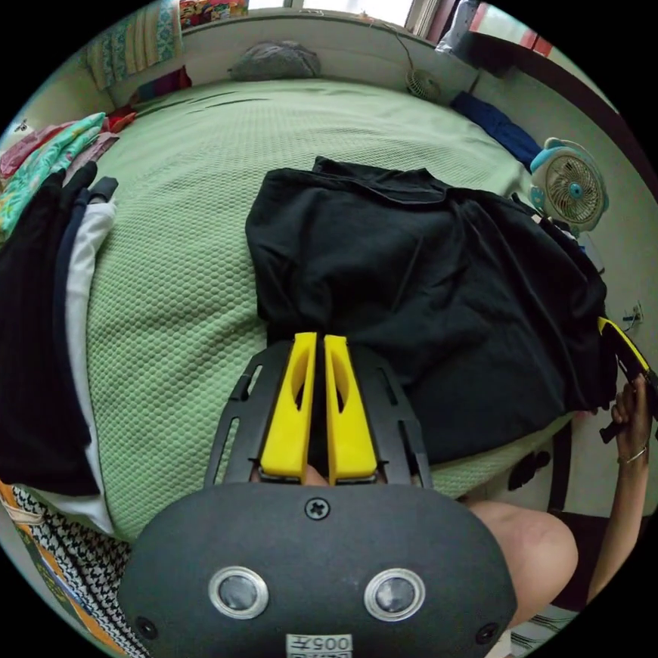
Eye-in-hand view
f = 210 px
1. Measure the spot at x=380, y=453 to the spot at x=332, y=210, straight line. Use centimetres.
22.8
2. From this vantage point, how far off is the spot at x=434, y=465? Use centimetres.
15.2
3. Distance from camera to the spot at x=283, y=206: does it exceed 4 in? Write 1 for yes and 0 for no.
1
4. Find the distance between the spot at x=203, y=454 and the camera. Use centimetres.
13.5
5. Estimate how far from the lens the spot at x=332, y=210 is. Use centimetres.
21.3
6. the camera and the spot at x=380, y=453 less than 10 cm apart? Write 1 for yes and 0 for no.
1
